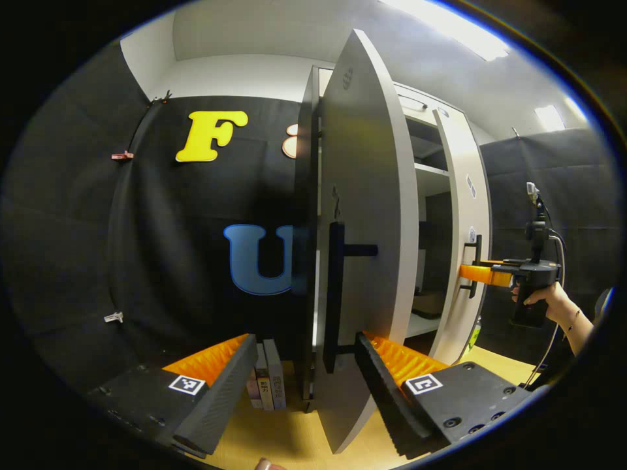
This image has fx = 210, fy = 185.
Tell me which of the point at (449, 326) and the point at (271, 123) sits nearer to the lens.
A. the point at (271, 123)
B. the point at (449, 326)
B.
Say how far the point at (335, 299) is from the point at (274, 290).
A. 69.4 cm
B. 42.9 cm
A.
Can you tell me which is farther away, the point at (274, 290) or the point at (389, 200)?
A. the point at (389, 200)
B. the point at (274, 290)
B.
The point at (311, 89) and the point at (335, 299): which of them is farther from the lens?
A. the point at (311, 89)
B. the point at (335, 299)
A.
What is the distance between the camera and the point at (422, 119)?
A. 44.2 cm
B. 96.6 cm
A.
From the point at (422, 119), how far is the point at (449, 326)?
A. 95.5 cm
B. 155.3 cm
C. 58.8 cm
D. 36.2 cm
C.
